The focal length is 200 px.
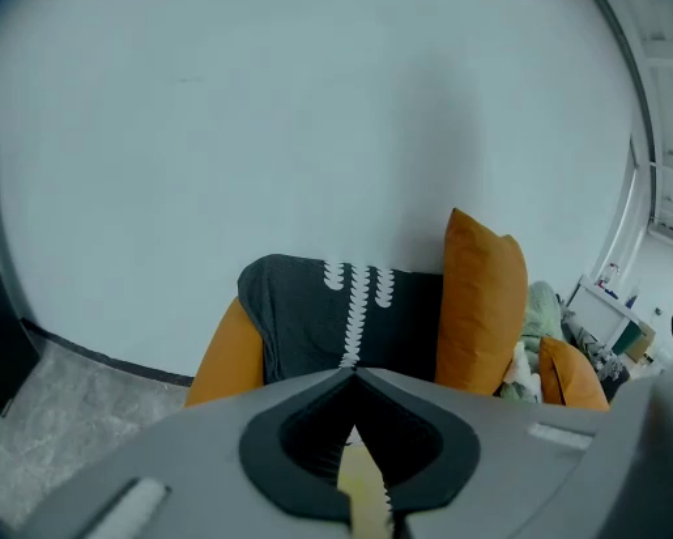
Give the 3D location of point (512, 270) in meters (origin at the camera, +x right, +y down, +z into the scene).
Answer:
(0.423, -0.001, 0.373)

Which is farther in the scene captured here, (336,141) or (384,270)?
(384,270)

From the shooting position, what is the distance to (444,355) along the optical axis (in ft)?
1.32

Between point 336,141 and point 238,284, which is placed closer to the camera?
point 336,141

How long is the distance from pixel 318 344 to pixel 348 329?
0.08 m

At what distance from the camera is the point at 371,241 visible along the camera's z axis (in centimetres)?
47.1

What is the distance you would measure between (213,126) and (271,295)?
0.37 m

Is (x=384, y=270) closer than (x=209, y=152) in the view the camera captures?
No

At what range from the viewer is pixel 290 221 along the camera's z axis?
42.4 cm

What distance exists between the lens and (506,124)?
1.197ft

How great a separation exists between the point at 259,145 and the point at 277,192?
102 millimetres

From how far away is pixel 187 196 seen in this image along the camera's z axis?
1.196ft

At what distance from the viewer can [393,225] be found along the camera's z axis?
46.1 centimetres

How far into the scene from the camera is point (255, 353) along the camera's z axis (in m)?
0.36

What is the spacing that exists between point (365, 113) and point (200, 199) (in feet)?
1.27

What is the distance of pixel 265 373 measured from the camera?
1.340 feet

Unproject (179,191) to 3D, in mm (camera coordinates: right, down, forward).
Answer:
(-340, -168, 356)

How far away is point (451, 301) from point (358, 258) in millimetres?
240

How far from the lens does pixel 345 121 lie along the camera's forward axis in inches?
13.74

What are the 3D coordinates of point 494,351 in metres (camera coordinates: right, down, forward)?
(0.356, 0.186, 0.349)

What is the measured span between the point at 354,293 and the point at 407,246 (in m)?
0.19
